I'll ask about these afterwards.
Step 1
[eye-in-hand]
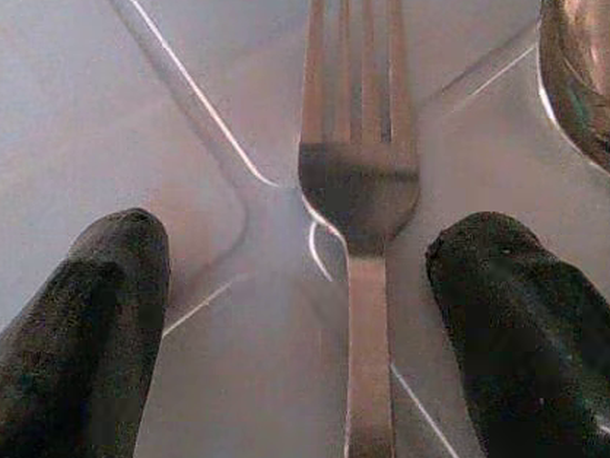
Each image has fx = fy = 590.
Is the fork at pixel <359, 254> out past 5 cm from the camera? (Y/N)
Y
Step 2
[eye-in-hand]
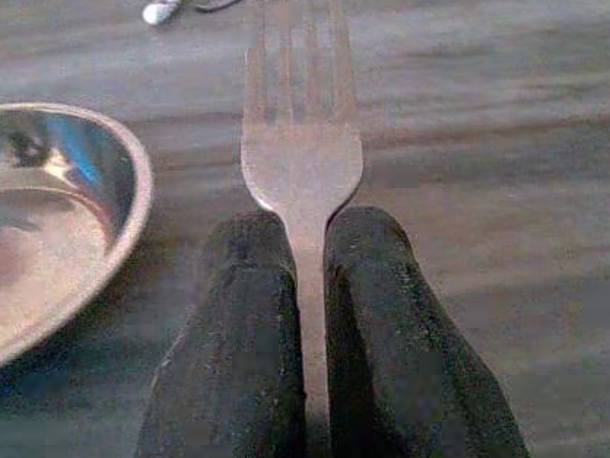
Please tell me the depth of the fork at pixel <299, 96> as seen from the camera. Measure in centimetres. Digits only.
13.3
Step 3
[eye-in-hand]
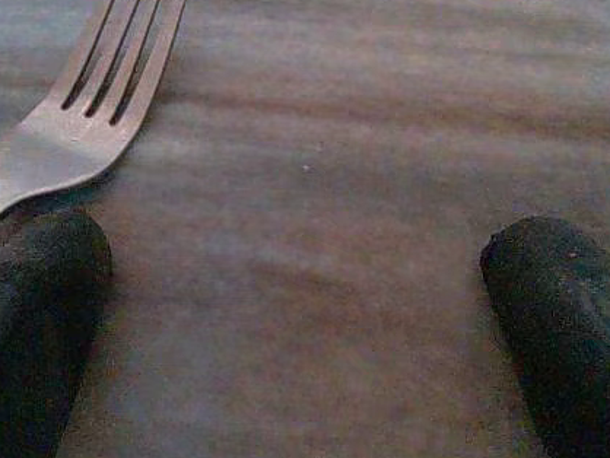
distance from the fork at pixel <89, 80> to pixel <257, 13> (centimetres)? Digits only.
4.0
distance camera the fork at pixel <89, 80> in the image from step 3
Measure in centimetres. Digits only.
12.0
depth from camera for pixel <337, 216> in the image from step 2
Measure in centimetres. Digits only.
9.9
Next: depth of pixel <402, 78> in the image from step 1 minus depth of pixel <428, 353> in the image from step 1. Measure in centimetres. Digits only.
2.2
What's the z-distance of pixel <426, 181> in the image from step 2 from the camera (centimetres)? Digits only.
21.4
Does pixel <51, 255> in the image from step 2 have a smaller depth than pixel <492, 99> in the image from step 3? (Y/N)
N
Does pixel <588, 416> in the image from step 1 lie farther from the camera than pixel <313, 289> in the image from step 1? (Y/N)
N
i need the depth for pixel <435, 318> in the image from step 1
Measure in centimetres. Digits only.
10.4
